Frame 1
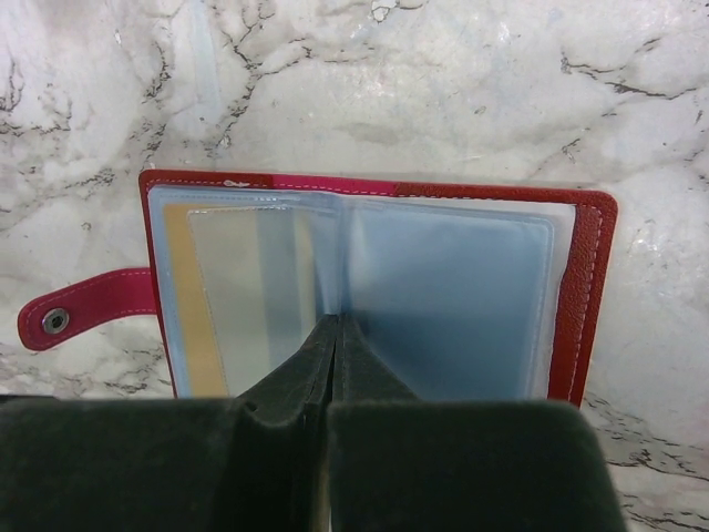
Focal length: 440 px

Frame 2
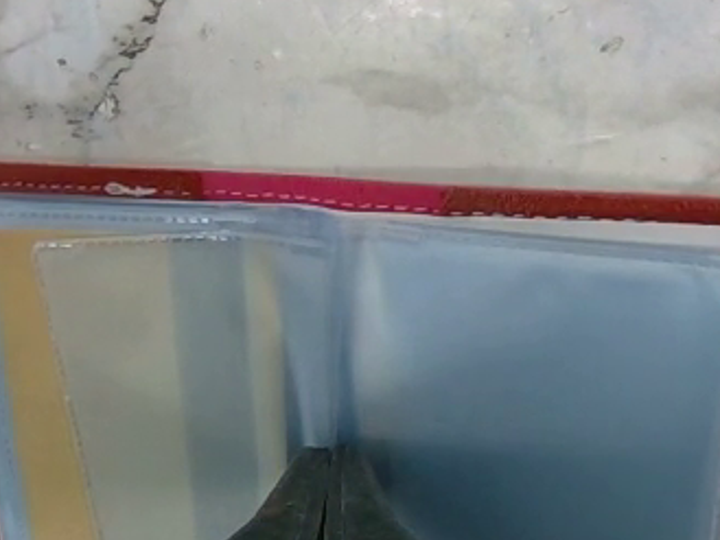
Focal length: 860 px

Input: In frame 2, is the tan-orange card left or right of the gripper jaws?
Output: left
